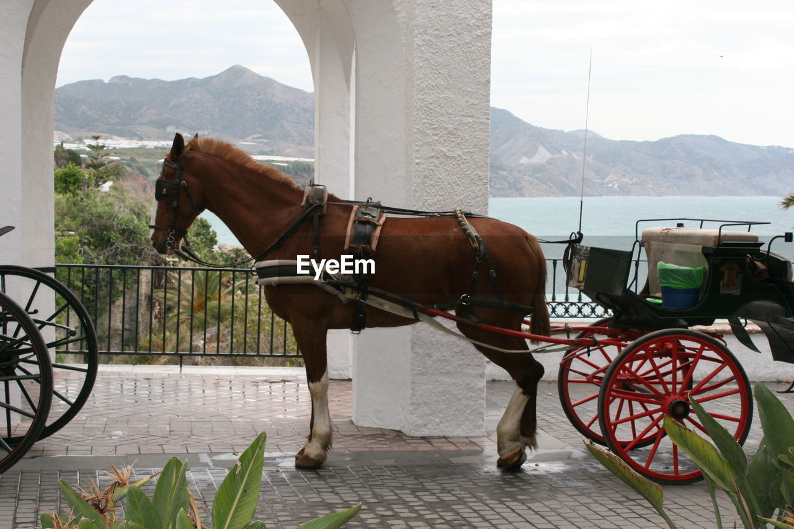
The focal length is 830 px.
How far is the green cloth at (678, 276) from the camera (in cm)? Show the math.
Edge pixels: (656, 273), (704, 279)
Actual span: about 33.5 cm
Span in the image = sqrt((704 - 656)^2 + (279 - 273)^2) = 48 px
Depth = focal length * actual span / span in the image = 830 * 33.5 / 48 = 579.3 cm
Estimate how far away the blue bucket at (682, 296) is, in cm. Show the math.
Edge pixels: (661, 297), (698, 299)
Actual span: about 26.0 cm
Span in the image = sqrt((698 - 661)^2 + (299 - 297)^2) = 37 px
Depth = focal length * actual span / span in the image = 830 * 26.0 / 37 = 583.2 cm
